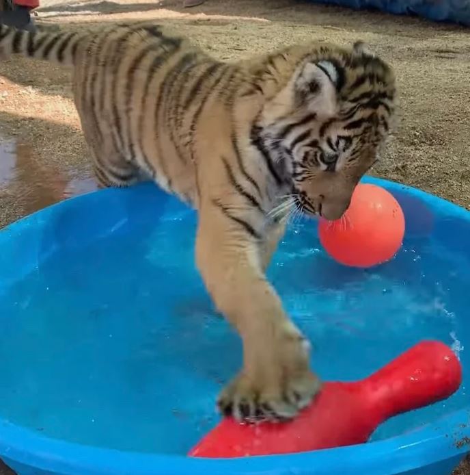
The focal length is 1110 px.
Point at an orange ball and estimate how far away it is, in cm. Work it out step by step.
Pixel: (365, 228)
Edge pixels: (333, 257), (396, 200)
Size in pixels = sqrt((396 - 333)^2 + (257 - 200)^2) = 85 px
Real size: about 13.1 cm
Distance from the camera = focal length * real size / size in pixels = 1110 * 13.1 / 85 = 171.1 cm
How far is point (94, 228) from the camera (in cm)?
189.6
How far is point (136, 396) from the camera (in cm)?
148.7
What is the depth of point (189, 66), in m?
1.76
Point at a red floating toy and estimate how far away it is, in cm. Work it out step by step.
Pixel: (345, 408)
Edge pixels: (193, 456), (460, 365)
Size in pixels = sqrt((460 - 193)^2 + (456 - 365)^2) = 282 px
Real size: about 31.7 cm
Distance from the camera = focal length * real size / size in pixels = 1110 * 31.7 / 282 = 124.8 cm
